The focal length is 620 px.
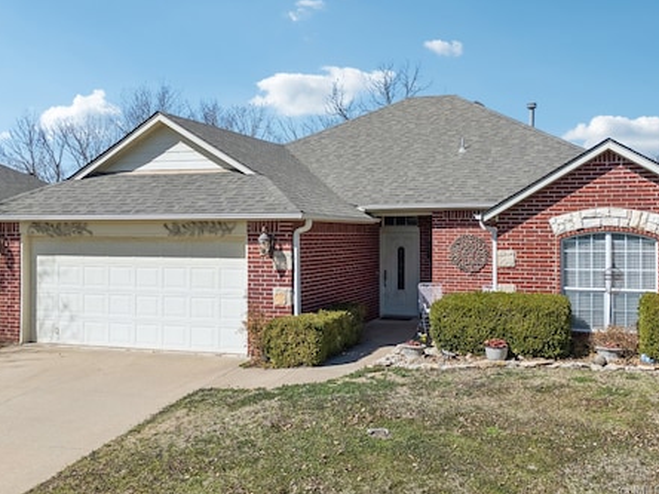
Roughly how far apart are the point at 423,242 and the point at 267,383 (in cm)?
676

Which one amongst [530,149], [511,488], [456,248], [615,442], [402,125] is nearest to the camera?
[511,488]

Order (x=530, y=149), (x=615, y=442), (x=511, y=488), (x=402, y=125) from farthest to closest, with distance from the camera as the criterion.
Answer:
(x=402, y=125), (x=530, y=149), (x=615, y=442), (x=511, y=488)

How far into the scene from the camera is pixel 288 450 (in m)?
6.29

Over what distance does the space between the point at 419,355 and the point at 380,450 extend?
15.1 feet

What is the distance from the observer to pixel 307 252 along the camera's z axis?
37.7 ft

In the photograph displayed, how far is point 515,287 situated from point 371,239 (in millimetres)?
4628

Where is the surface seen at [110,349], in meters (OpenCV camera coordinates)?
(-4.21, 1.98, 12.35)

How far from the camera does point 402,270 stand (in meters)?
15.3

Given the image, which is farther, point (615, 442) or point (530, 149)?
point (530, 149)

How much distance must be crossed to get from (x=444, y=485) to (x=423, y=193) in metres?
8.96

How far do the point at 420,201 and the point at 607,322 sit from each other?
458 cm

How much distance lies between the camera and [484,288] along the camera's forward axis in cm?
1209

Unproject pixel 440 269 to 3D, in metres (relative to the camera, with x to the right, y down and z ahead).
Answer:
(2.32, 0.46, 12.89)

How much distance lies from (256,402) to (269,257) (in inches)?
137

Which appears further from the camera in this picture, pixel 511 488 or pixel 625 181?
pixel 625 181

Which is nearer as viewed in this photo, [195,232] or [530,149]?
[195,232]

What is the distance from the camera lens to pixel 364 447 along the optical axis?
20.4 ft

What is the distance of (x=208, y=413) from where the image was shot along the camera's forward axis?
783 centimetres

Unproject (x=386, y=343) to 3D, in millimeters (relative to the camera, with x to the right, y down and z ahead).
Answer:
(1126, 1890, 12169)

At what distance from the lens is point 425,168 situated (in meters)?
15.1

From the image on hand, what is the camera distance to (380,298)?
1553 centimetres

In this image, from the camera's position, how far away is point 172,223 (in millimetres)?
11747
